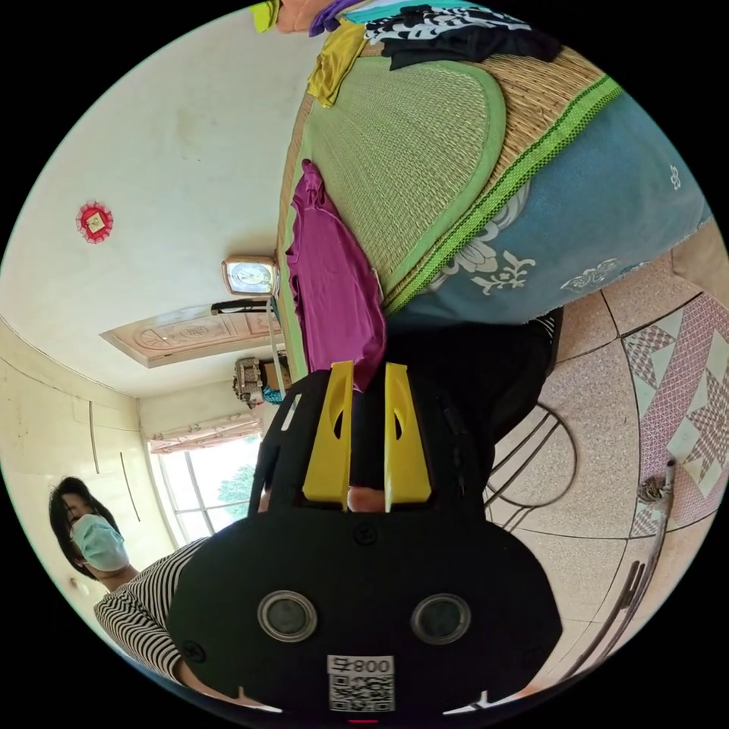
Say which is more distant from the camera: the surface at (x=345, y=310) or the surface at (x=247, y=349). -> The surface at (x=247, y=349)
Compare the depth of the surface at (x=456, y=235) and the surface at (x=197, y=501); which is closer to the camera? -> The surface at (x=456, y=235)
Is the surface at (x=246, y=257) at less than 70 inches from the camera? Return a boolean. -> True
